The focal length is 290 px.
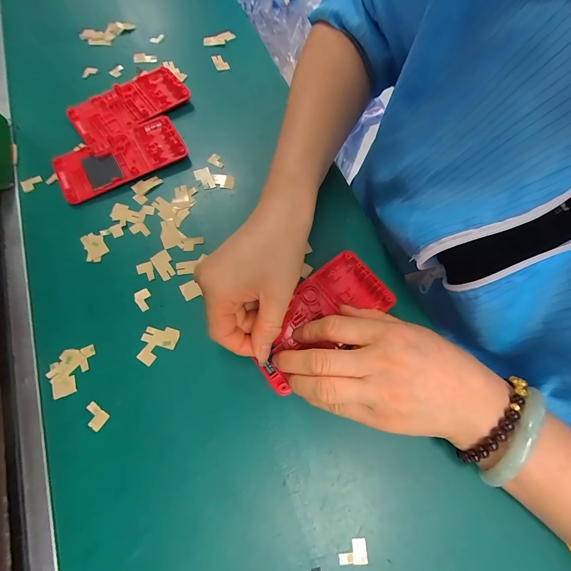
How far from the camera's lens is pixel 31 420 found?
0.208 metres

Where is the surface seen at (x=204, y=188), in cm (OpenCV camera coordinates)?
(-8.0, -9.6, 28.9)

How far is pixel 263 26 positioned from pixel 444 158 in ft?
2.325

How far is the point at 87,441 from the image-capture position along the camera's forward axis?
20.4 centimetres

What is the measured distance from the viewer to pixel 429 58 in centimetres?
18.7

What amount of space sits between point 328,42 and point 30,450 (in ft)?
1.264

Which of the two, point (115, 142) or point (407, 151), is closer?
point (407, 151)

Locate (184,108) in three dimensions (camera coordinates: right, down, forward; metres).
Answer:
(-0.114, -0.200, 0.328)

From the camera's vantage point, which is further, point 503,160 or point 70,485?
point 70,485

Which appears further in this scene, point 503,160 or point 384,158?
point 384,158

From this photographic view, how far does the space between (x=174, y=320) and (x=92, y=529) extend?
140 millimetres

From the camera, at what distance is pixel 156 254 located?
26.0 centimetres

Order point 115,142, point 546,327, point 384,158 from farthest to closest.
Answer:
point 115,142 → point 384,158 → point 546,327

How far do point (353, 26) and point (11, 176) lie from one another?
0.337 metres

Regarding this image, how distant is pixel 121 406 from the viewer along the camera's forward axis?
0.214 meters

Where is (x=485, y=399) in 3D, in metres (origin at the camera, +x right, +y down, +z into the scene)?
(0.121, 0.069, 0.176)

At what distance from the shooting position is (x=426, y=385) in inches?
6.90

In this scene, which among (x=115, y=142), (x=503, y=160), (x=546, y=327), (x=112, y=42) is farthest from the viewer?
(x=112, y=42)

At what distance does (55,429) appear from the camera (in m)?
0.206

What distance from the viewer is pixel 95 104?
1.046 ft

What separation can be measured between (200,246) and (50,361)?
145 millimetres

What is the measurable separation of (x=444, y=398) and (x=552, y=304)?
0.274 feet

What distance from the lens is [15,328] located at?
23.1cm
